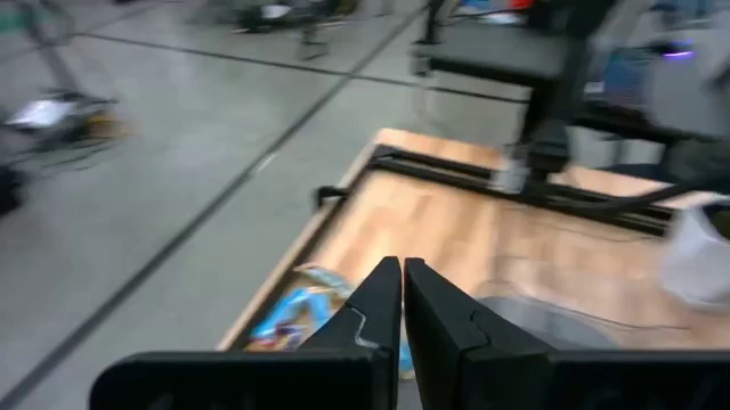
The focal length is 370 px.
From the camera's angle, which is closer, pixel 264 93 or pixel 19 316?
pixel 19 316

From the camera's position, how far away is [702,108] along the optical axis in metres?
0.899

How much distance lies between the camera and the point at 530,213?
2.491 feet

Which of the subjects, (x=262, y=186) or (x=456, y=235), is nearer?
(x=456, y=235)

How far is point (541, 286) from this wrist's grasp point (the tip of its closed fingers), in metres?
0.605

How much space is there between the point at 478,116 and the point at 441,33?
1.628m

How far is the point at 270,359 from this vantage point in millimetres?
35

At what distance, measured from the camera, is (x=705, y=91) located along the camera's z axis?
3.145 ft

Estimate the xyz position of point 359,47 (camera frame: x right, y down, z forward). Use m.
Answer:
(-0.083, -1.609, 3.669)

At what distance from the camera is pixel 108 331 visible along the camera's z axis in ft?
5.004

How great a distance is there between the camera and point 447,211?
2.528ft

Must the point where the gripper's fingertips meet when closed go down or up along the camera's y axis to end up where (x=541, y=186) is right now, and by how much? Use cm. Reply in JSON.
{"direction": "up", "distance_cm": 6.6}

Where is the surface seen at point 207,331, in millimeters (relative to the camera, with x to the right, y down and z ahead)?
(-661, 507, 1506)

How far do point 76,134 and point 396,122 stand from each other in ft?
7.404

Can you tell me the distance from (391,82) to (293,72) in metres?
0.897

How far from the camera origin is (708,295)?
565 mm

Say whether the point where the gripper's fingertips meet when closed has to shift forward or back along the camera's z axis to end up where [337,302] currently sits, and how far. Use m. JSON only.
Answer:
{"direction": "forward", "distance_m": 0.505}

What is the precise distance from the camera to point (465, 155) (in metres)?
0.910

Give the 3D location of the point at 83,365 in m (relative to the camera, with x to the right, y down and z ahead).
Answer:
(-1.110, 0.612, 1.427)

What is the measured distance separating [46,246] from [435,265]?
2.159m

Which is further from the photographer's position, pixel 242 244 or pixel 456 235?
pixel 242 244

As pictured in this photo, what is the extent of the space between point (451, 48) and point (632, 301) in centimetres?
76.8

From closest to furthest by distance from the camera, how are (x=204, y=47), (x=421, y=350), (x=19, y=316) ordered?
(x=421, y=350) → (x=19, y=316) → (x=204, y=47)

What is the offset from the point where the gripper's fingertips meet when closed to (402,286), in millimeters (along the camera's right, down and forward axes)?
(-2, -1, -22)

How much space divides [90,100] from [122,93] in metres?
0.421

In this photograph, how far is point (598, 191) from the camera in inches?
30.53

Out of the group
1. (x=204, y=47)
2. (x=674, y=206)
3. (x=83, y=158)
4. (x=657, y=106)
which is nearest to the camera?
(x=674, y=206)
